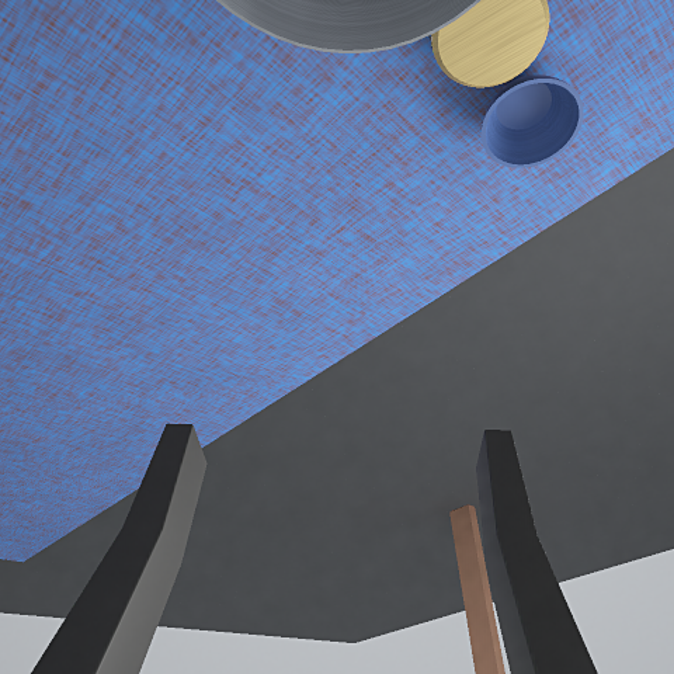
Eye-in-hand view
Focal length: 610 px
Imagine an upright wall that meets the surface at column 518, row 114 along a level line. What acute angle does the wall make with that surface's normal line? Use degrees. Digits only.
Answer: 0
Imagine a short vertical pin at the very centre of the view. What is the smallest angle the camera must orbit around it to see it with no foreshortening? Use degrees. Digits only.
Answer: 36
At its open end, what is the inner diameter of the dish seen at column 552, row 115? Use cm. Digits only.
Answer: 8
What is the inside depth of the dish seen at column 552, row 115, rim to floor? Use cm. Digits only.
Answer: 3
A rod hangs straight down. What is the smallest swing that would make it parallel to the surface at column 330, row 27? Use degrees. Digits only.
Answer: 5
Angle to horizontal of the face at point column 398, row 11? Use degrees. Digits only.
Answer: 83
